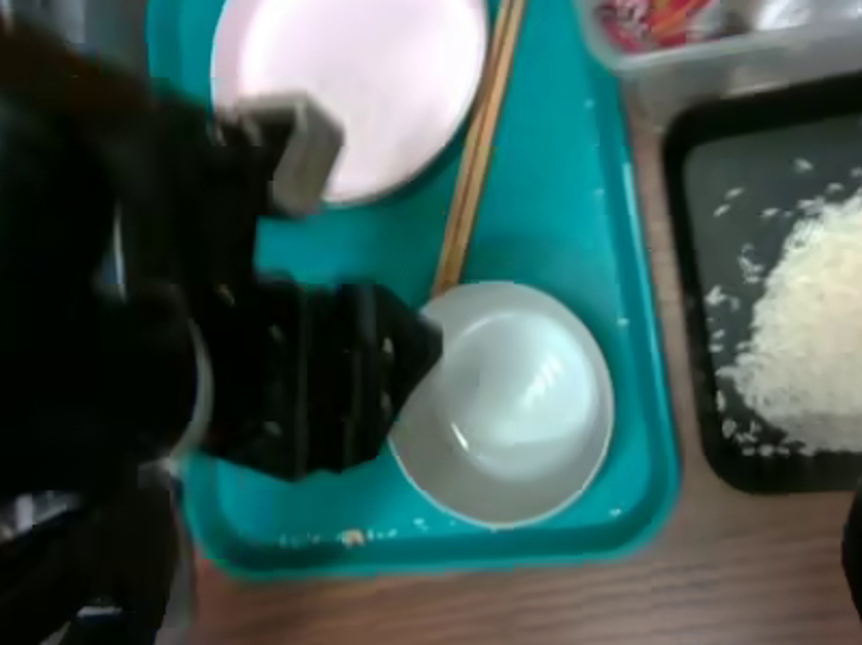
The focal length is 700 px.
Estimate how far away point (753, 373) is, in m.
0.357
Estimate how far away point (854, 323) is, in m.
0.344
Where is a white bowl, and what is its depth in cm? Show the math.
Position in the image: (501, 431)
Opposite edges: (477, 523), (539, 291)
Size in pixels = √((539 - 477)² + (523 - 291)²) = 240 px
Actual size ≈ 12.2 cm
Distance = focal length · actual size / size in pixels = 700 · 12.2 / 240 = 35.6 cm
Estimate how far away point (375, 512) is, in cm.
41.0
